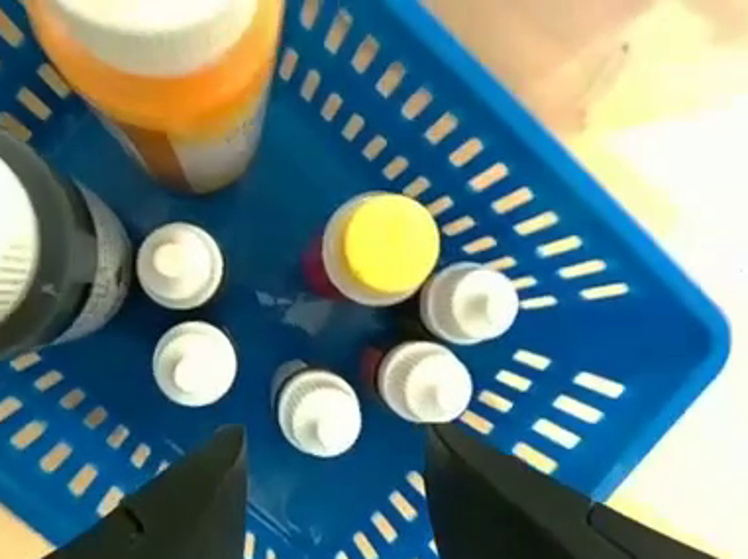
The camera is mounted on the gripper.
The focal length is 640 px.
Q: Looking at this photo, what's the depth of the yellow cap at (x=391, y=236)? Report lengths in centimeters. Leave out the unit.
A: 10.3
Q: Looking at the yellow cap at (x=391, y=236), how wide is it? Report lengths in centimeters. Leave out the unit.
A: 1.6
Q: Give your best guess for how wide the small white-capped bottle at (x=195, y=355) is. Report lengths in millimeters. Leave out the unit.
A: 16
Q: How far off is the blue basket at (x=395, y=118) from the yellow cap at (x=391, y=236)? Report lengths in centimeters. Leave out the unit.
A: 4.5
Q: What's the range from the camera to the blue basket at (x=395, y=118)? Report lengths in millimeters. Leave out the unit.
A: 135
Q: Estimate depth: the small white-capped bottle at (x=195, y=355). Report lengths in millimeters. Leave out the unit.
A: 125
